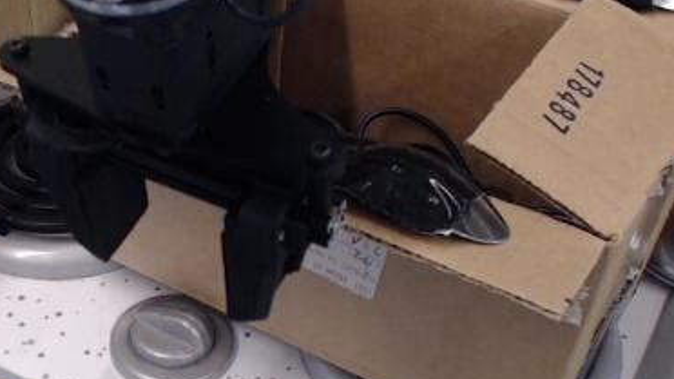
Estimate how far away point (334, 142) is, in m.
0.27
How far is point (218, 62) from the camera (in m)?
0.27
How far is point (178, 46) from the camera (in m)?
0.25
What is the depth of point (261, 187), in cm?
27.6
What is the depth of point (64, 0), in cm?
24.0
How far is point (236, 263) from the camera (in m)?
0.29
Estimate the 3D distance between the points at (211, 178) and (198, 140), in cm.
1.8
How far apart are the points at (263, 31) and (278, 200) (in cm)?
4.5
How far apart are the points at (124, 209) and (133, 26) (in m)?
0.10
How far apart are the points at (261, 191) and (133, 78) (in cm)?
4.3
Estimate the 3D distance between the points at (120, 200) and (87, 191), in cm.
2.0
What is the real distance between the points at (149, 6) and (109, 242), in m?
0.11
